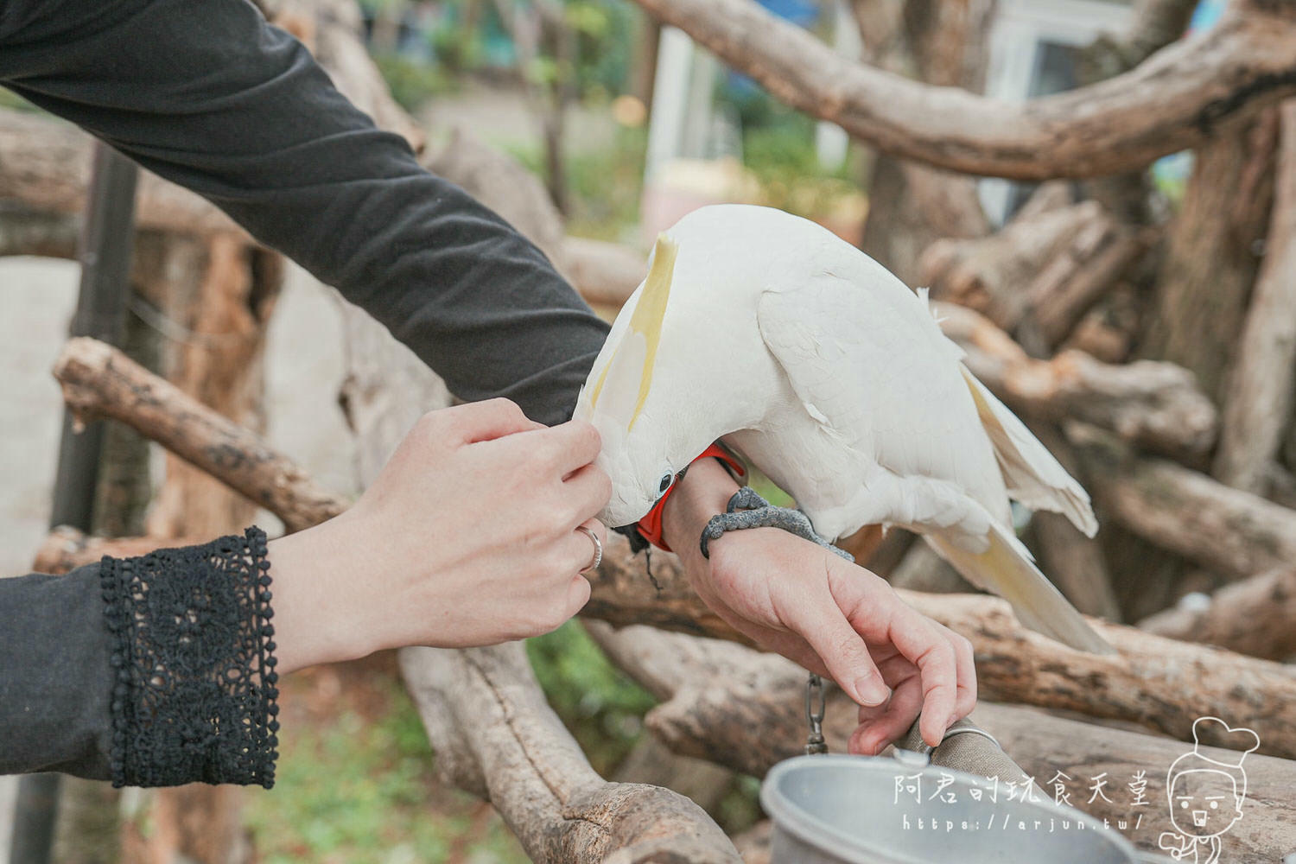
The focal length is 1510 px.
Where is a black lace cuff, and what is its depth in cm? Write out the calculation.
Location: (193, 664)
Opposite edges: (193, 548), (193, 781)
Size in the image = 781 − 548 = 233 px
Physical size ≈ 7.8 cm
Distance from the camera = focal length × physical size / size in the image = 1510 × 7.8 / 233 = 50.5 cm
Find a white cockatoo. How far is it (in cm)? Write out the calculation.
Location: (821, 399)
Opposite edges: (634, 295), (1108, 648)
Size in the image = √((1108 − 634)² + (648 − 295)²) = 591 px
Physical size ≈ 25.3 cm
Distance from the camera = focal length × physical size / size in the image = 1510 × 25.3 / 591 = 64.6 cm
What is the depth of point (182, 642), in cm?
50.2
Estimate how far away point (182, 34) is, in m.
0.66
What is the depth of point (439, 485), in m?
0.54
